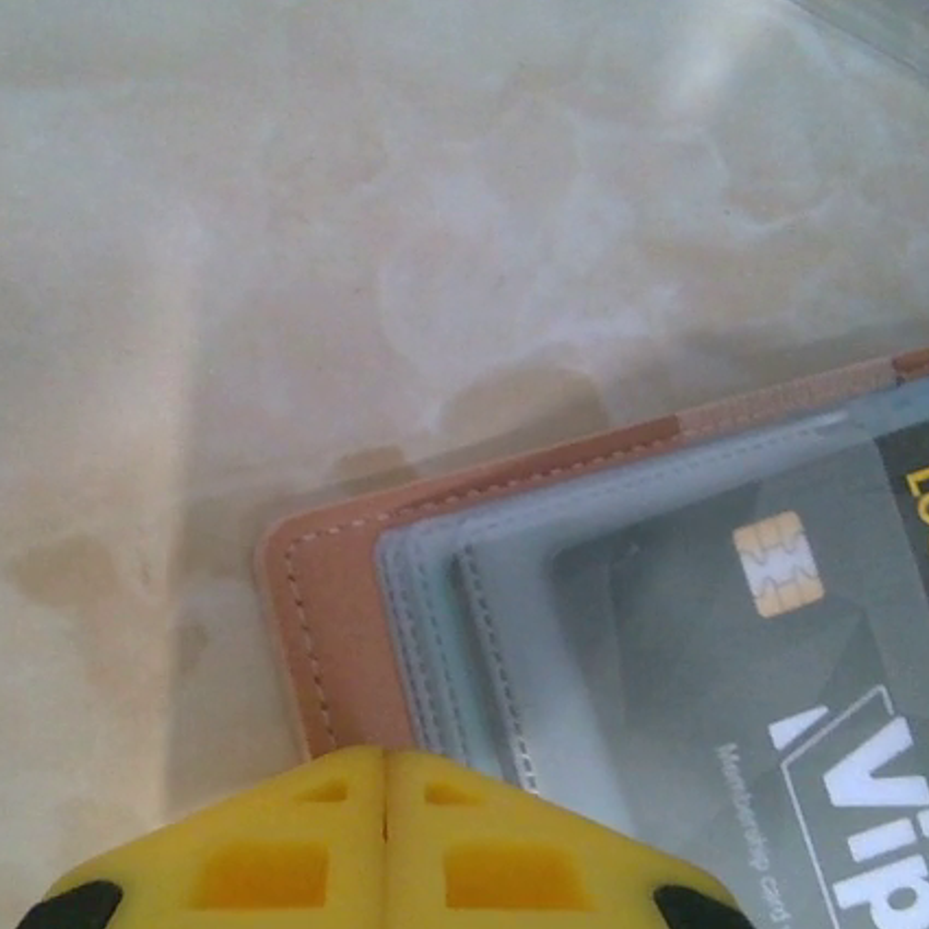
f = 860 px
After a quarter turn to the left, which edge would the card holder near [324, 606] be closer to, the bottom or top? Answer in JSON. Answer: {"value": "bottom"}
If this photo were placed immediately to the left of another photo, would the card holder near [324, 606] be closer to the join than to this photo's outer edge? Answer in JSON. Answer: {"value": "no"}
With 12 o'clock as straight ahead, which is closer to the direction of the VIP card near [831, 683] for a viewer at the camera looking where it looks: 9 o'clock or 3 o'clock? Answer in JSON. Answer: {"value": "3 o'clock"}
